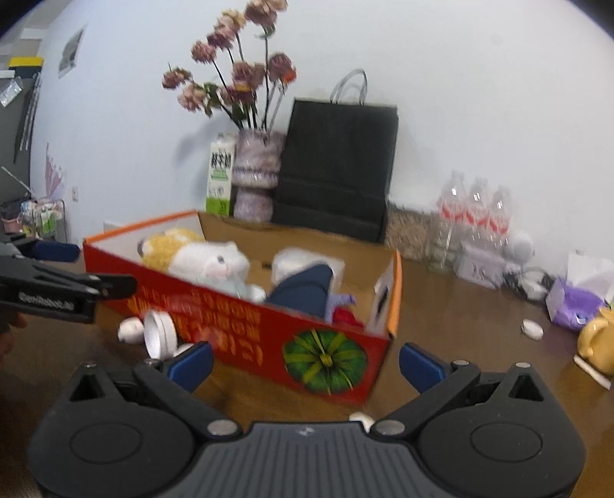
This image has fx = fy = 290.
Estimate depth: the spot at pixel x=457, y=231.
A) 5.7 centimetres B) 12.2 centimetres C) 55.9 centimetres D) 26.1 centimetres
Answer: C
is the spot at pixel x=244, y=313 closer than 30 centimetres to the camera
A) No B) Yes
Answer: B
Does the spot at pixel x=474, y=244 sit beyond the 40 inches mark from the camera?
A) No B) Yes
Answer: A
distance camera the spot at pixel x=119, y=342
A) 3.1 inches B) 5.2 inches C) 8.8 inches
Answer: C
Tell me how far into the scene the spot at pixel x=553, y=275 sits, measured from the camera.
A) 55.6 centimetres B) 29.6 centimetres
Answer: A
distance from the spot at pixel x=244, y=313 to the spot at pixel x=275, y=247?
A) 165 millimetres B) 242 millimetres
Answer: B
